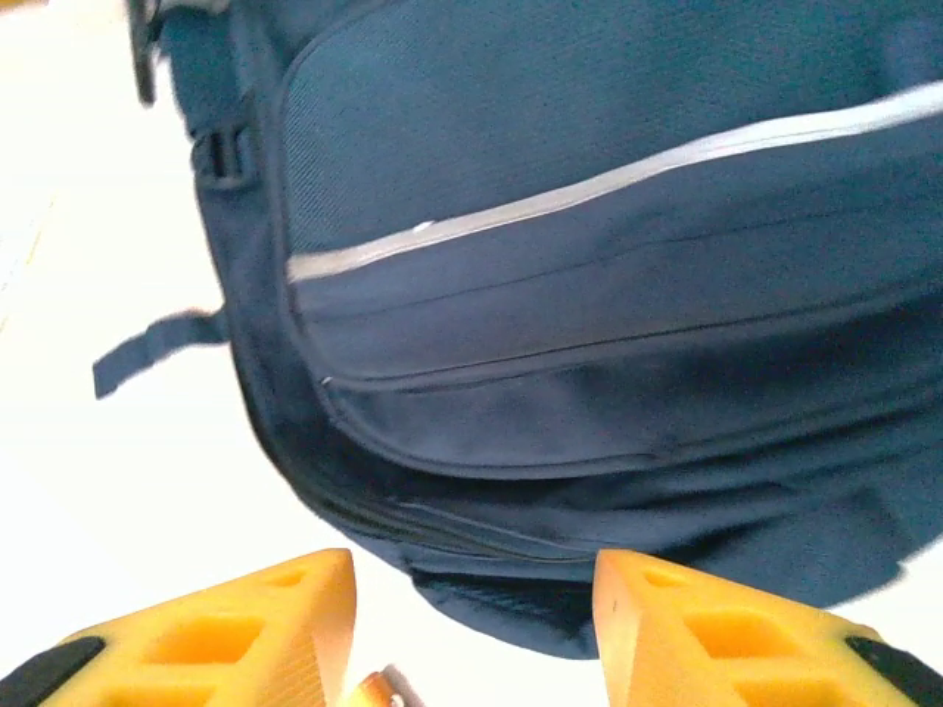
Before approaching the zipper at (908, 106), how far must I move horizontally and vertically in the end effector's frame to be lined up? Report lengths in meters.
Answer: 0.115 to the right, 0.067 up
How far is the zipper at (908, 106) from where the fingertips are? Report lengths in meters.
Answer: 0.164
